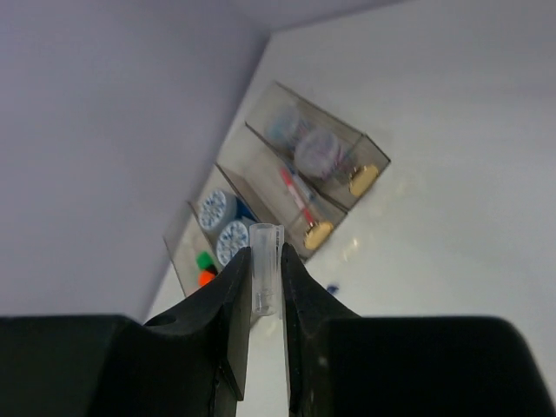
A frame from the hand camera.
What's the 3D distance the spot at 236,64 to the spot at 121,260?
43.8 centimetres
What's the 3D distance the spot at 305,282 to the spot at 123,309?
62.0 centimetres
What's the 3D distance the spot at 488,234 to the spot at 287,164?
29.0 centimetres
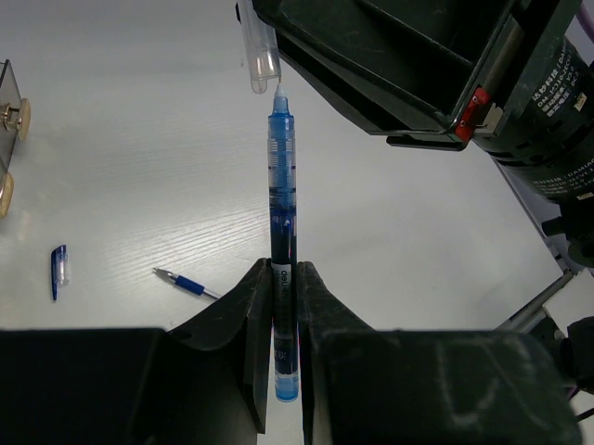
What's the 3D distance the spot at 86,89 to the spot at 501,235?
66.4 centimetres
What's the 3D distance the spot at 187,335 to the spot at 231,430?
2.1 centimetres
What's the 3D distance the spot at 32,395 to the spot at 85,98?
46.5 centimetres
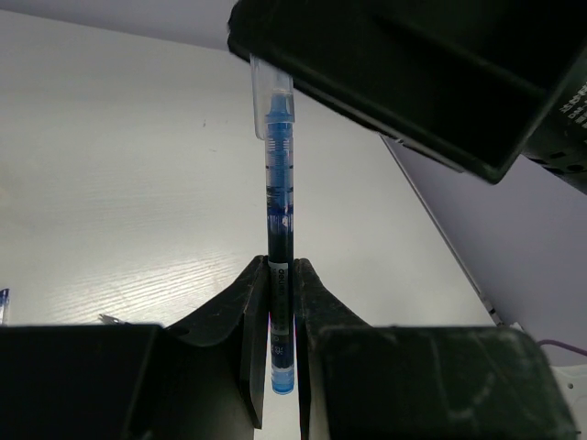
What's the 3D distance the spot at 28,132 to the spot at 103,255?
17.7 centimetres
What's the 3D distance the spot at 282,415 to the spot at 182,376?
40.6 centimetres
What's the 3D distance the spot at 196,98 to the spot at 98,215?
28.3 centimetres
